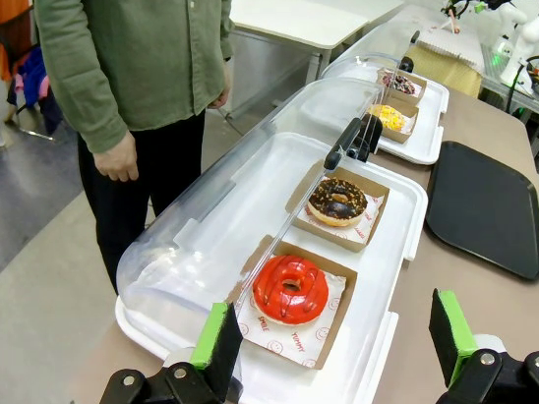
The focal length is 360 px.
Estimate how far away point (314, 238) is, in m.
0.514
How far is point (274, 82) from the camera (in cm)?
259.0
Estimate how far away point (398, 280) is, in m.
0.493
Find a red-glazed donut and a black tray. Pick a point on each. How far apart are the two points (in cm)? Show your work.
Red-glazed donut: at (290, 288), depth ~ 42.5 cm
Black tray: at (482, 211), depth ~ 63.7 cm
Gap across the image ~ 37.0 cm
Depth gap = 63.7 - 42.5 = 21.2 cm
Straight-line distance = sqrt(gap across the image**2 + depth gap**2) = sqrt(37.0**2 + 21.2**2) = 42.6 cm
